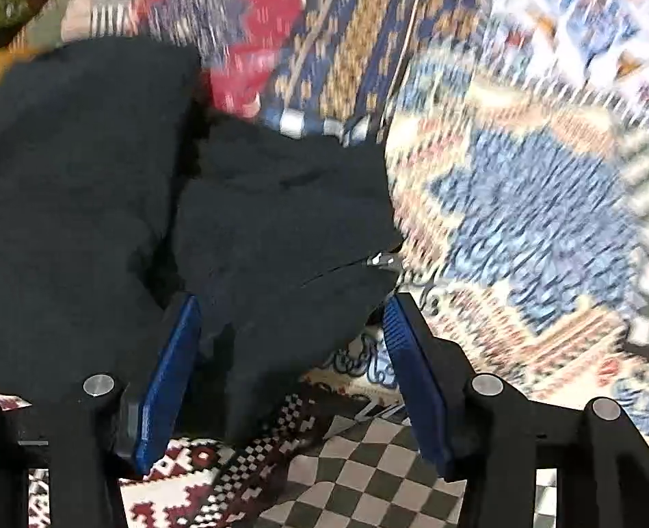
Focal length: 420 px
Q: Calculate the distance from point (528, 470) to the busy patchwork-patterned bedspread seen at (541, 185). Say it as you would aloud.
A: nineteen centimetres
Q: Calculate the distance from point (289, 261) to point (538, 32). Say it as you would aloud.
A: twenty-eight centimetres
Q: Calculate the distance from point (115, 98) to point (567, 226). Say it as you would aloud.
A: twenty-seven centimetres
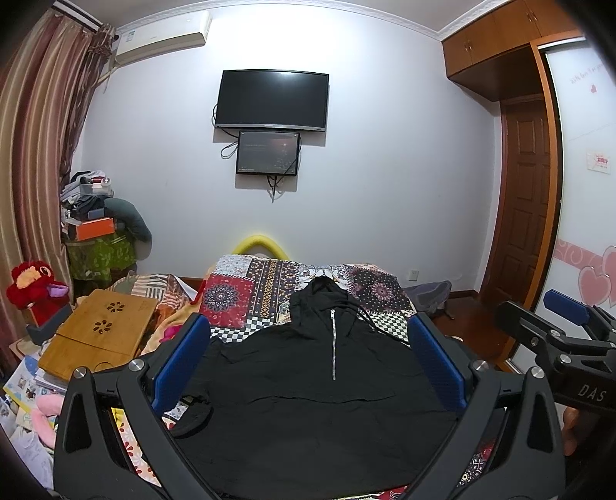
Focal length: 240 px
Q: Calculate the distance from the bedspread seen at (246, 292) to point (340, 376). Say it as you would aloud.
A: forty centimetres
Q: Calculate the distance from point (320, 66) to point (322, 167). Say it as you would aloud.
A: seventy-six centimetres
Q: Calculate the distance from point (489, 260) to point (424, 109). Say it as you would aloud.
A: one hundred forty-eight centimetres
